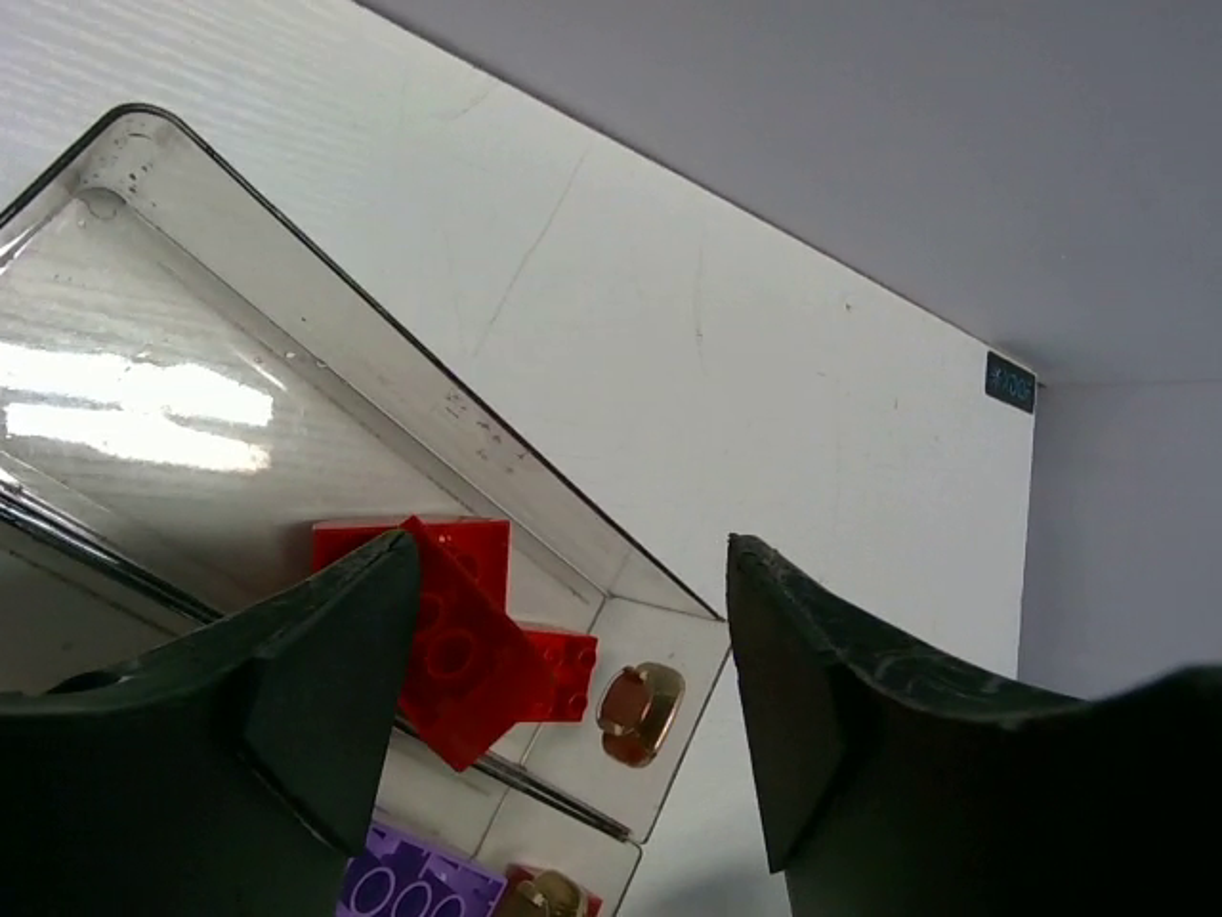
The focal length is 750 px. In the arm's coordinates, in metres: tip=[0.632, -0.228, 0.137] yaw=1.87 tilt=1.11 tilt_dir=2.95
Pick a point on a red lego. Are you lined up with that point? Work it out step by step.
Red lego: at (569, 654)
Going straight down, the gripper lands at: (329, 525)
Error right in the picture ≈ 0.082 m
Error up in the picture ≈ -0.048 m
Picture right, in the arm's axes = (cos(yaw), sin(yaw)) = (cos(1.87), sin(1.87)) = (-0.295, 0.956)
Picture up, in the arm's axes = (-sin(yaw), cos(yaw)) = (-0.956, -0.295)
Move = error right · picture right + error up · picture up = 0.082 · (-0.295, 0.956) + (-0.048) · (-0.956, -0.295) = (0.022, 0.093) m
Goal = tip + move = (0.632, -0.228) + (0.022, 0.093) = (0.654, -0.135) m
Length of the move = √(0.022² + 0.093²) = 0.096 m
Lined up (within 0.02 m)? 0.096 ≥ 0.02, so no
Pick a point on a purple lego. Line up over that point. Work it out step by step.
Purple lego: at (401, 877)
Going straight down, the gripper lands at: (329, 525)
Error right in the picture ≈ 0.003 m
Error up in the picture ≈ -0.094 m
Picture right, in the arm's axes = (cos(yaw), sin(yaw)) = (cos(1.87), sin(1.87)) = (-0.295, 0.956)
Picture up, in the arm's axes = (-sin(yaw), cos(yaw)) = (-0.956, -0.295)
Move = error right · picture right + error up · picture up = 0.003 · (-0.295, 0.956) + (-0.094) · (-0.956, -0.295) = (0.089, 0.031) m
Goal = tip + move = (0.632, -0.228) + (0.089, 0.031) = (0.721, -0.197) m
Length of the move = √(0.089² + 0.031²) = 0.094 m
Lined up before moving (within 0.02 m)? 0.094 ≥ 0.02, so no
